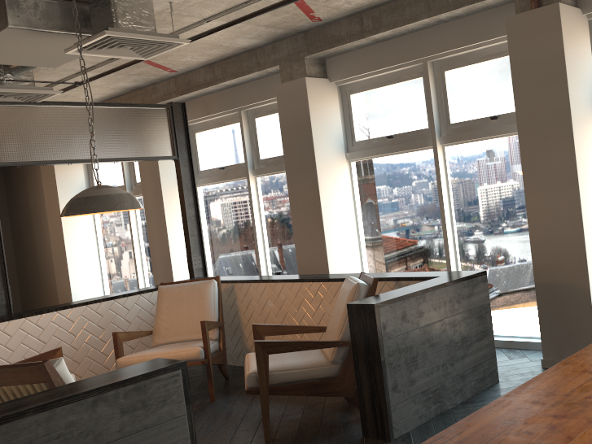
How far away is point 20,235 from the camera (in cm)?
1311

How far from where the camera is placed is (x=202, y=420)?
5.18 meters

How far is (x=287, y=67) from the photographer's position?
693cm

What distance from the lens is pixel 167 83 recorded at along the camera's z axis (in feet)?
28.2

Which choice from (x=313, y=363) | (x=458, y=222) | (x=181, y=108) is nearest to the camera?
(x=313, y=363)

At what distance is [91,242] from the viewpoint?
11.3 m

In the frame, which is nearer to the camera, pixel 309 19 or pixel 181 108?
pixel 309 19

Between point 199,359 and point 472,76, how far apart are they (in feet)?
10.6

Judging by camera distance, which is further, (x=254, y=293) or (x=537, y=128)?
(x=254, y=293)

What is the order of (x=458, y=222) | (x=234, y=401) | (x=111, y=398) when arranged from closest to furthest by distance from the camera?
1. (x=111, y=398)
2. (x=234, y=401)
3. (x=458, y=222)

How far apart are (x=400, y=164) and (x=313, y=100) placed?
1054mm

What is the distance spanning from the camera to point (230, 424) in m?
4.96

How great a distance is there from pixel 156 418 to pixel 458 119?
387cm

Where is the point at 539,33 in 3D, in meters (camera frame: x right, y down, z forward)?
(1.72, -1.37, 4.62)

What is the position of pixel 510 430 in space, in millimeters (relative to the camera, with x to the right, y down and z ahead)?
(565, 560, 1740)

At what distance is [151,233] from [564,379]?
7.55 meters

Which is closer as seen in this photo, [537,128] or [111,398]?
[111,398]

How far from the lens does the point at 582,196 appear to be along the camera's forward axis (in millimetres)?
4532

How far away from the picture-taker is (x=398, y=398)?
4.07 meters

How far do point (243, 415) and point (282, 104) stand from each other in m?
3.17

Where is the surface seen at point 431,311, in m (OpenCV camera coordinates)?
(0.86, 0.58, 4.31)

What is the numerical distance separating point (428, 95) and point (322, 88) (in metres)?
1.21

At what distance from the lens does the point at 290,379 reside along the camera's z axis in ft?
14.8
